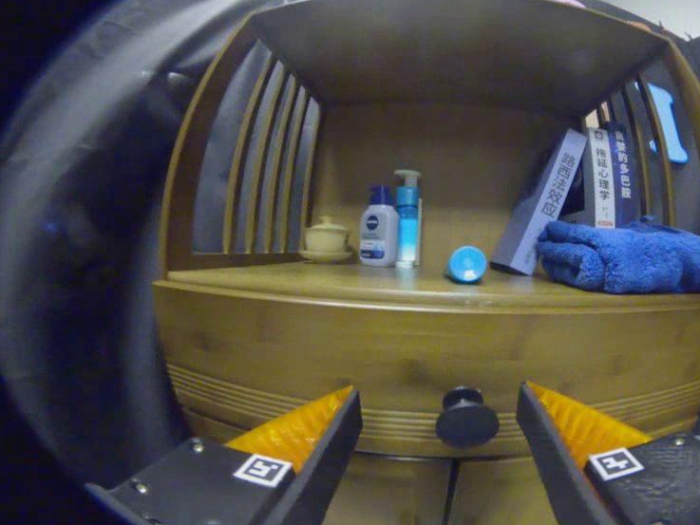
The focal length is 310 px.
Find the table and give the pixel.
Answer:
[433,288]

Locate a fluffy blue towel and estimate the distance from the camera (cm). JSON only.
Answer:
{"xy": [633, 258], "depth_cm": 15.8}

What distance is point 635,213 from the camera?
28.3 cm

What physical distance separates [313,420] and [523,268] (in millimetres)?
345

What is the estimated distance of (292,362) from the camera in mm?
214

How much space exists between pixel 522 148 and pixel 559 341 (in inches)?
19.84

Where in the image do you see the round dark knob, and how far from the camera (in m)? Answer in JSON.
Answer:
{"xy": [466, 417], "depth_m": 0.145}

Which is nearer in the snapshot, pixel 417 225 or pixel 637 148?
pixel 637 148

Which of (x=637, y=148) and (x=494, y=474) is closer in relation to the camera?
(x=494, y=474)

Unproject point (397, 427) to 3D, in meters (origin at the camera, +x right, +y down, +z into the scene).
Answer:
(0.026, 0.136, 0.194)

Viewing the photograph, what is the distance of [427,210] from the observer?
55.1 centimetres

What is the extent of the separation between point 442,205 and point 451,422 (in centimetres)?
47.0

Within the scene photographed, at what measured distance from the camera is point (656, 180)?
0.24 metres

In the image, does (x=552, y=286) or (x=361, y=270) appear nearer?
(x=552, y=286)

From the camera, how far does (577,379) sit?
0.16 meters

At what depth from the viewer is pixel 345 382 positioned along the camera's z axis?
204mm

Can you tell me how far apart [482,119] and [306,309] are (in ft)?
1.82

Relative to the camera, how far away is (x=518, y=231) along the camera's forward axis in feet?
1.30

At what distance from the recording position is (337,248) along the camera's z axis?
0.50 metres

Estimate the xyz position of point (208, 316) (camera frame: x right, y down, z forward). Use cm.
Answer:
(-11.9, 4.7, 23.4)
